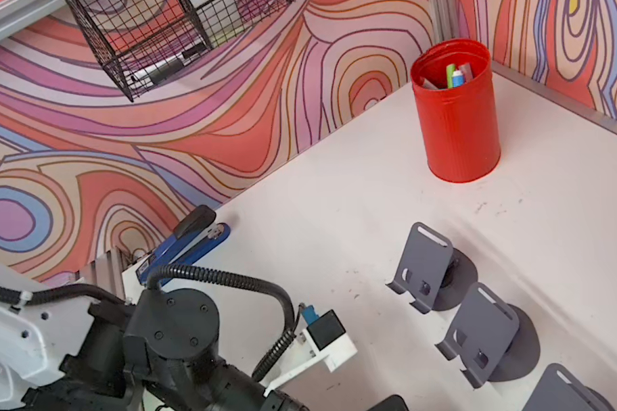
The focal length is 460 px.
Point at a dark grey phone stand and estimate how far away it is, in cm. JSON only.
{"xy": [438, 271], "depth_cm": 51.6}
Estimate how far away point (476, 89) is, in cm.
55.9
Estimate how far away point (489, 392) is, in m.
0.465
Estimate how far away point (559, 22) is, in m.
0.672
